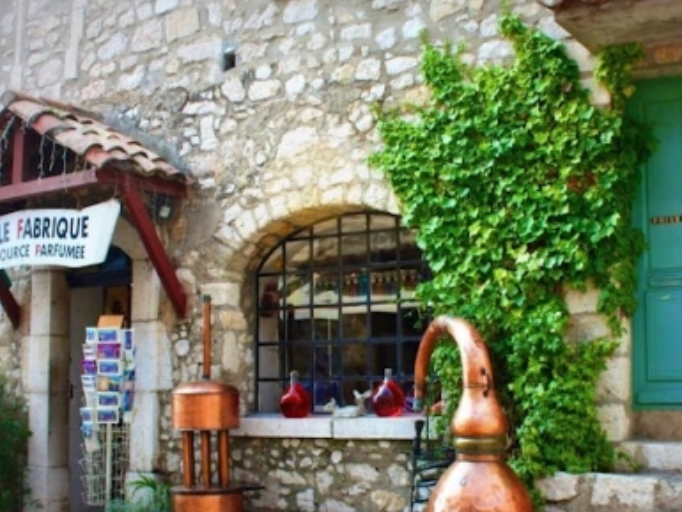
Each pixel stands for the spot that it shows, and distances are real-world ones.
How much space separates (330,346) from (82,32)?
360 centimetres

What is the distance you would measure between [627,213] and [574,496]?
1657mm

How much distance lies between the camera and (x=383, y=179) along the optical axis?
21.1 feet

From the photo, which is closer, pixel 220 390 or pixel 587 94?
pixel 587 94

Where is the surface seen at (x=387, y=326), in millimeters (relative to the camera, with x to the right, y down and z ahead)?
(329, 503, 6798)

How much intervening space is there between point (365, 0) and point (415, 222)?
172 centimetres

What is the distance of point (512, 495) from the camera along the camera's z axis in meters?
4.68

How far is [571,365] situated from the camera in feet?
17.6

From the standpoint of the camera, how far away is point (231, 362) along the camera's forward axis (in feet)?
23.7

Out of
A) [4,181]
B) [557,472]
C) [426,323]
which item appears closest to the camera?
[557,472]

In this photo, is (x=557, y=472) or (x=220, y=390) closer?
(x=557, y=472)

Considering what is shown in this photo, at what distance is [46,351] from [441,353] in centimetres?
388

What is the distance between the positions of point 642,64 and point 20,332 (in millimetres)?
5729

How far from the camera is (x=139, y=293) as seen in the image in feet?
25.0

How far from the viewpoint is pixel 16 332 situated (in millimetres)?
8625

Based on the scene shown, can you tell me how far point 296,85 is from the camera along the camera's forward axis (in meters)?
7.01

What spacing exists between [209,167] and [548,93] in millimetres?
2811

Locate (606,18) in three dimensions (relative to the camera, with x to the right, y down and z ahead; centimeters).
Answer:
(144, -128, 516)

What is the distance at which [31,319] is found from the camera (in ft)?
27.6

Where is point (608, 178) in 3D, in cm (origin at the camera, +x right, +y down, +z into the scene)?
(153, -45, 543)

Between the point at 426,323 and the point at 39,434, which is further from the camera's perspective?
the point at 39,434

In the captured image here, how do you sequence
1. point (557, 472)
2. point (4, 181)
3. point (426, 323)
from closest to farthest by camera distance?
point (557, 472) → point (426, 323) → point (4, 181)

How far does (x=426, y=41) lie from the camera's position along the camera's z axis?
20.9ft
